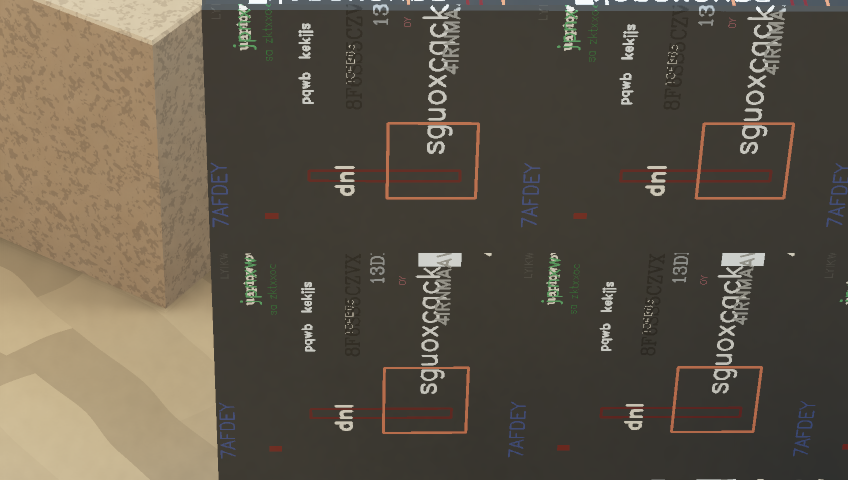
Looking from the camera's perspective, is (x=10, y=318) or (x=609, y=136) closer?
(x=609, y=136)

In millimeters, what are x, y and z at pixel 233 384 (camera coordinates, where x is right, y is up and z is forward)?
(-40, -31, 537)

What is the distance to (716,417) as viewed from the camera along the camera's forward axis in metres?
0.547

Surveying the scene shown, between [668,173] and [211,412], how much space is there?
20.2cm

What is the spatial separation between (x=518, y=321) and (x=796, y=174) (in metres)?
0.066

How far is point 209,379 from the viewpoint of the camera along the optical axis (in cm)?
68.0

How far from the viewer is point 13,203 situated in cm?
71.7

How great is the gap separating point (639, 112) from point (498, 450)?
0.092 m

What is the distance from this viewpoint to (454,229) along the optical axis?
0.514m

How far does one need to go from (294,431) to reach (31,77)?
181 mm

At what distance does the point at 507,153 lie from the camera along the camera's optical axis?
1.652 feet

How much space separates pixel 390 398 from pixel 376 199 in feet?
0.173

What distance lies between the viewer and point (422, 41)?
1.598ft

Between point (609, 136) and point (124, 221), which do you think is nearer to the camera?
point (609, 136)

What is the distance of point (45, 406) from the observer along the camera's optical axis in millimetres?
670

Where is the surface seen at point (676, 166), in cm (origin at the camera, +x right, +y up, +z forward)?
(5.1, 1.5, 50.7)

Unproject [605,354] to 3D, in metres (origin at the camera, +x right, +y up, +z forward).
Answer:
(0.038, -0.024, 0.535)

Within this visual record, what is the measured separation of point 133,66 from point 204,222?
0.063 m

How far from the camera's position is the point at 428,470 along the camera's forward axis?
1.816ft

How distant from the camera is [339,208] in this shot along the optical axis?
510mm
